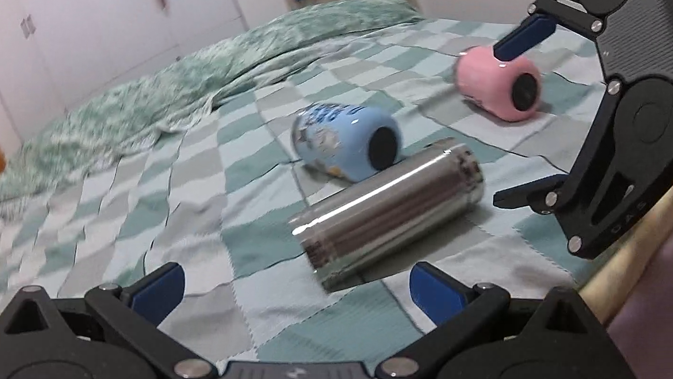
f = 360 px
Give the 3D distance separating the pink cup at (x=499, y=82) and the checked quilt at (x=214, y=194).
A) 0.194 m B) 0.390 m
B)
Give the 3D distance separating the steel cup at (x=387, y=213) and the blue cup at (x=347, y=142).
A) 0.233 m B) 0.116 m C) 0.029 m D) 0.058 m
B)
the blue cup at (x=347, y=142) broader than 0.05 m
A) Yes B) No
A)
Tell which is farther away: the steel cup at (x=387, y=213) or the pink cup at (x=499, y=82).
A) the steel cup B) the pink cup
B)
Say which is more distant from the camera: the blue cup at (x=347, y=142) or the checked quilt at (x=214, y=194).
A) the checked quilt B) the blue cup
A)
